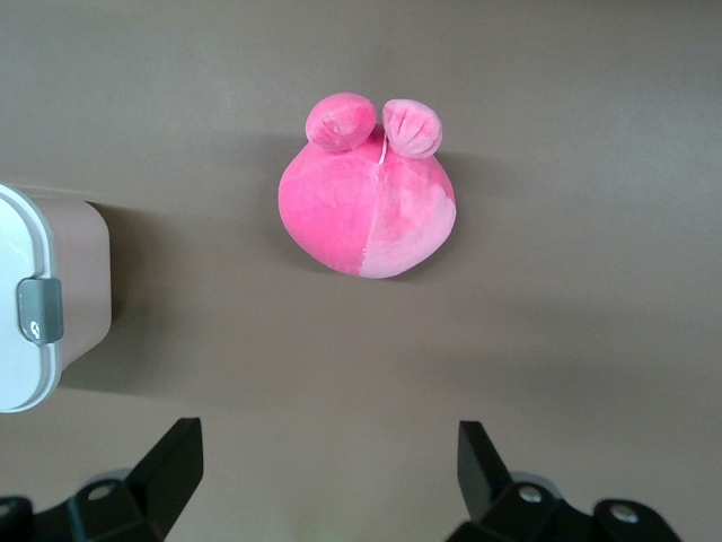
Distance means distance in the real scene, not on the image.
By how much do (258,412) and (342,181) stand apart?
1.195ft

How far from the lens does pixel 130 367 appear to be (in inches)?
23.45

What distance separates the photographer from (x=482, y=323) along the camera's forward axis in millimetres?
557

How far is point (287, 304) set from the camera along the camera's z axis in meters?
0.566

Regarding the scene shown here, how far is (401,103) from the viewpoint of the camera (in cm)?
35.5

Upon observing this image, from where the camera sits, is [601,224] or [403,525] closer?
[601,224]

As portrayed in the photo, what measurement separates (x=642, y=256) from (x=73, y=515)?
1.959 feet

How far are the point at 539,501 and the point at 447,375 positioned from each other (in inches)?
19.05

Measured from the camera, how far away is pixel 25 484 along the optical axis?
0.642 meters

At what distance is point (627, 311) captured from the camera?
54.3cm

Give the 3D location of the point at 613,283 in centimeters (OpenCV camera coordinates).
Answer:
(30.9, 1.4, 53.8)

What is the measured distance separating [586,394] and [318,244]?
40.6 cm

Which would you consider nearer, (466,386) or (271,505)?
(466,386)

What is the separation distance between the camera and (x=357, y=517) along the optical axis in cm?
62.4

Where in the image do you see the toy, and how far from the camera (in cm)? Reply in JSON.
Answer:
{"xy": [368, 210], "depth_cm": 39.8}

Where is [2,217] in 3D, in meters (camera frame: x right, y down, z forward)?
(-0.341, -0.052, 0.408)

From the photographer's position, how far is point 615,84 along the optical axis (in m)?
0.494
